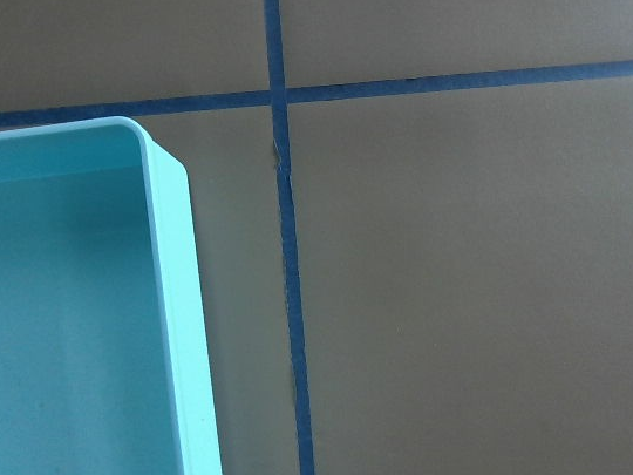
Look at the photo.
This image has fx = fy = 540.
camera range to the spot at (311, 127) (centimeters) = 36.4
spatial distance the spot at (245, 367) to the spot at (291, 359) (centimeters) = 3.1
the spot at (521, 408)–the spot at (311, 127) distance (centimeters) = 23.7
